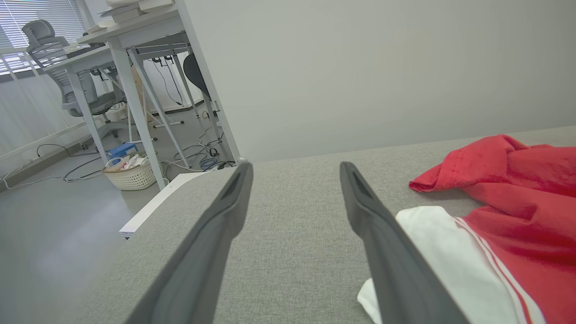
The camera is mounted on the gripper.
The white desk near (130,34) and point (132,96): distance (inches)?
10.3in

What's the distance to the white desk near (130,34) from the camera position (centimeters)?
79.5cm

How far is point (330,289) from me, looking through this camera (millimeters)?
208mm

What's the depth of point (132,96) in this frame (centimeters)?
94.0cm

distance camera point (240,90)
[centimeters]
66.2cm

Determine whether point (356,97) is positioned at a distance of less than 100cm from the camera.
yes

